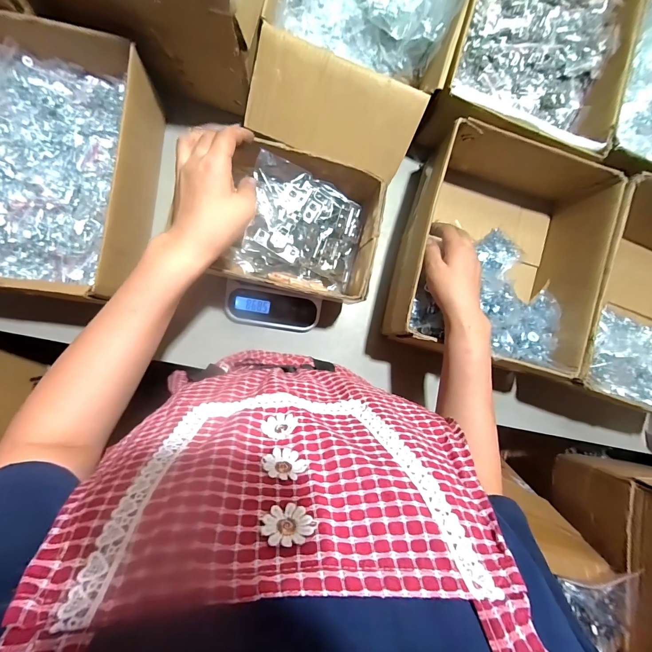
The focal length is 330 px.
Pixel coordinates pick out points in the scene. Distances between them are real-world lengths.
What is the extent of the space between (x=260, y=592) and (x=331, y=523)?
50mm

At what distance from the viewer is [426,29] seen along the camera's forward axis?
48.6 cm

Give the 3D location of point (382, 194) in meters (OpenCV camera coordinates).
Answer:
(0.073, -0.171, 0.423)

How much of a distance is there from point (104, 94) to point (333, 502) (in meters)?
0.57

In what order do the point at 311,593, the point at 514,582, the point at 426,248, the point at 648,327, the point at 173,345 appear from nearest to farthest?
the point at 311,593 < the point at 514,582 < the point at 426,248 < the point at 173,345 < the point at 648,327

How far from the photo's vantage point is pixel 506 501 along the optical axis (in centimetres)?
35.2

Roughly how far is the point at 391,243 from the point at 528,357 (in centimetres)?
27.0

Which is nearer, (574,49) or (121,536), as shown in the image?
(121,536)

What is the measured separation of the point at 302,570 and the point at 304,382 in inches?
6.96

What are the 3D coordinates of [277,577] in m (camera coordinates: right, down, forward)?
(-0.023, 0.121, 0.157)

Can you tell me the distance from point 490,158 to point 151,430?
56.9 centimetres

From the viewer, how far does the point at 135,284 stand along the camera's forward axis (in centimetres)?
30.0

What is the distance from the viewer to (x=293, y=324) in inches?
20.48

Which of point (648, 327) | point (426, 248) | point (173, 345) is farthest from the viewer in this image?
point (648, 327)

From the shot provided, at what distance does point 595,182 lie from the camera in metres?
0.50

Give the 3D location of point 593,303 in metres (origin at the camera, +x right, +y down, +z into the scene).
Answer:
(0.377, -0.032, 0.462)

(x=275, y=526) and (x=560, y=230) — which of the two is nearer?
(x=275, y=526)

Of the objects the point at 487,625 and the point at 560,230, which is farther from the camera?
the point at 560,230

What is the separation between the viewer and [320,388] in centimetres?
32.7

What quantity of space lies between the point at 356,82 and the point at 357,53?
0.442 ft

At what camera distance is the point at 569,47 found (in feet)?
1.69

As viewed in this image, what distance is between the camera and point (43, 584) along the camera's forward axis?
14.1 cm

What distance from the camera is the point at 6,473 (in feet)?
0.78
